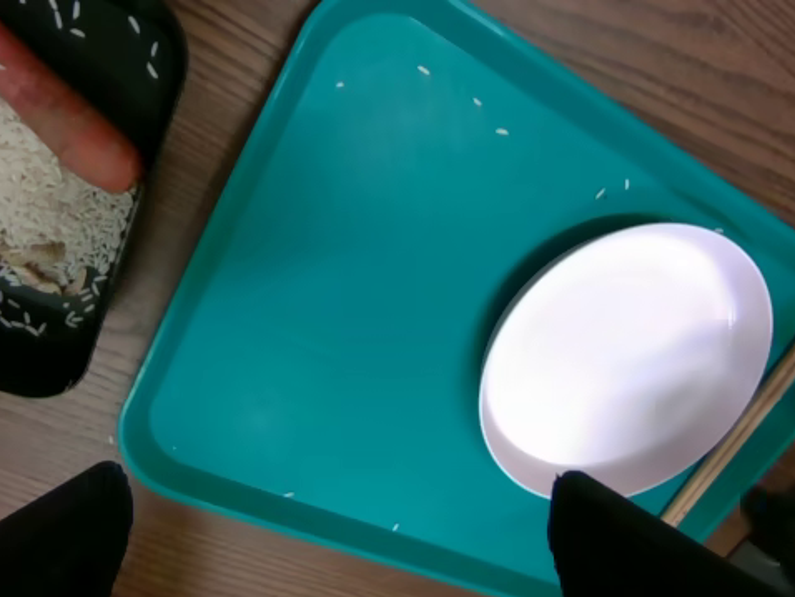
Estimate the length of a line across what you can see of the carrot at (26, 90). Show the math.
Actual size ≈ 2.1 cm
Endpoints: (12, 105), (49, 68)
Size in the image = √((49 − 12)² + (105 − 68)²) = 52 px
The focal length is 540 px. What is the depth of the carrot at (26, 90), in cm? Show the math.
Distance = focal length × actual size ÷ size in the image = 540 × 2.1 ÷ 52 = 21.8 cm
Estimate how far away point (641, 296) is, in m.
0.32
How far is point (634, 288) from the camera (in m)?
0.32
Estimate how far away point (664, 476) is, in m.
0.37
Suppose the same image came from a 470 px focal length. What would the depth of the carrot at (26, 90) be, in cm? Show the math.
Distance = focal length × actual size ÷ size in the image = 470 × 2.1 ÷ 52 = 19.0 cm
